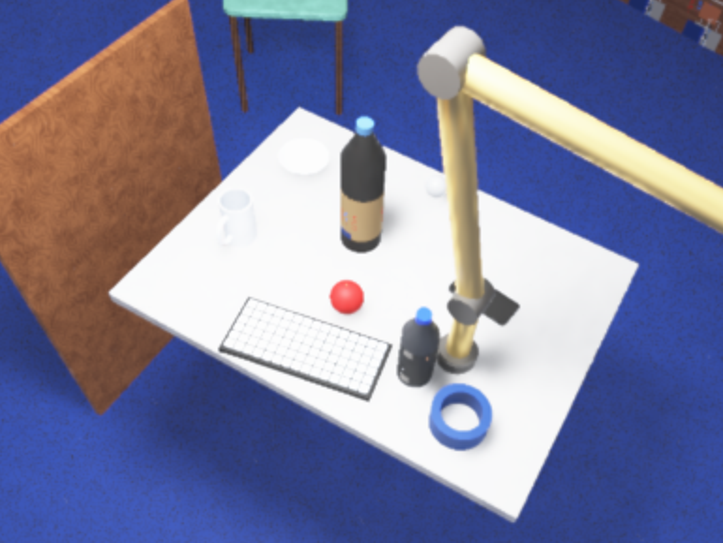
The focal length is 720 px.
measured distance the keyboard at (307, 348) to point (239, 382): 1.0 m
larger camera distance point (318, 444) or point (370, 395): point (318, 444)
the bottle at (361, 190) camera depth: 1.4 m
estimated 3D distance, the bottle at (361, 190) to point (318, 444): 1.0 m
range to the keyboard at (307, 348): 1.4 m
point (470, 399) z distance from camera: 1.3 m
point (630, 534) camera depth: 2.0 m
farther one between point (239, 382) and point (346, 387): point (239, 382)
